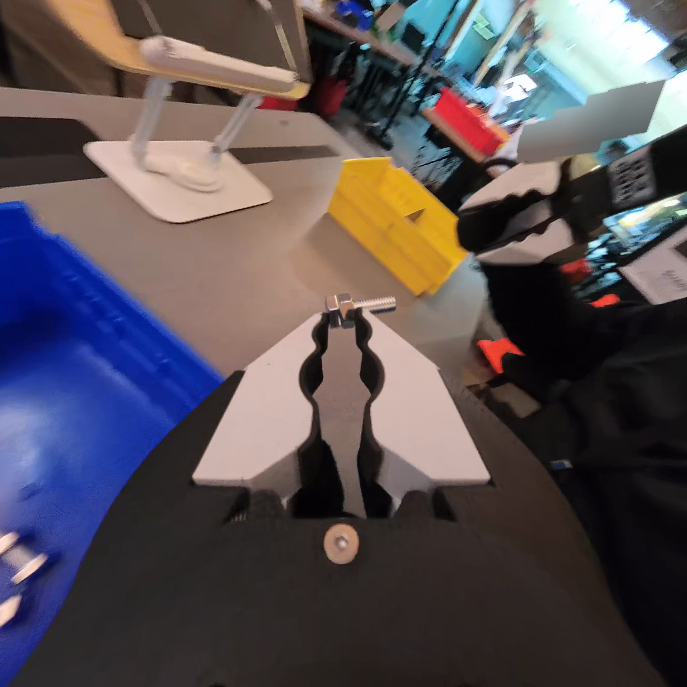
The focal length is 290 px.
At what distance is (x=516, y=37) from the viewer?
4.842 m

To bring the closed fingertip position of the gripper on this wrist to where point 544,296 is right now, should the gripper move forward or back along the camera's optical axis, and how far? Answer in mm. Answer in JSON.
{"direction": "forward", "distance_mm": 234}

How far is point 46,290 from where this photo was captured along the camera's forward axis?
248 mm

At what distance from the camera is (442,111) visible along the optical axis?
1.656 metres

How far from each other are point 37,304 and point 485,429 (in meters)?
0.360

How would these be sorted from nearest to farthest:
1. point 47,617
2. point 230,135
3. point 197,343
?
point 47,617 → point 197,343 → point 230,135

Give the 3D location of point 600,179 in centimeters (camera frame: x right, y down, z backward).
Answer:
(22.8, -14.6, -25.5)

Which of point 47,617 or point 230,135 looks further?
point 230,135

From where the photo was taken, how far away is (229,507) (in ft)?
0.191

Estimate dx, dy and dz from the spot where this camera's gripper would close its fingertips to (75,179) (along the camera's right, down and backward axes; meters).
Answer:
(-0.333, -0.189, -0.207)

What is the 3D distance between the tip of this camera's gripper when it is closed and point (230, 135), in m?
0.496

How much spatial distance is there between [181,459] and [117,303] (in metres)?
0.199

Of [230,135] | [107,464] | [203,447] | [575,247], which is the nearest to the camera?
[203,447]

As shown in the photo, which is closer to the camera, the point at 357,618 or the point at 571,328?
the point at 357,618

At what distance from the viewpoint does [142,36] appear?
0.885 feet

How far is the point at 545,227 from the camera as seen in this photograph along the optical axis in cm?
23.4

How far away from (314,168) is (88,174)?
462 millimetres

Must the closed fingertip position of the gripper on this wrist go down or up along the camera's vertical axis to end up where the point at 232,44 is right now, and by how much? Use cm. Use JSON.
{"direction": "up", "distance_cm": 33.7}

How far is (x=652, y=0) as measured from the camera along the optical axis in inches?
159.13

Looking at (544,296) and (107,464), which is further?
(544,296)

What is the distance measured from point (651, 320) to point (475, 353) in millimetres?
1674

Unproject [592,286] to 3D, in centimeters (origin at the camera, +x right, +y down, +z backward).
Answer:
(326.4, -74.3, -377.5)

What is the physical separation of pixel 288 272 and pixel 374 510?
34.6 cm

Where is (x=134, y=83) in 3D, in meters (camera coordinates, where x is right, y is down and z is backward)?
(-1.289, -1.600, -1.774)

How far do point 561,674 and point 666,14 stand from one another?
7.624m

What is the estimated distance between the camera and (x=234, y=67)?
1.076 ft

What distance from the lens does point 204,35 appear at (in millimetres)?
313
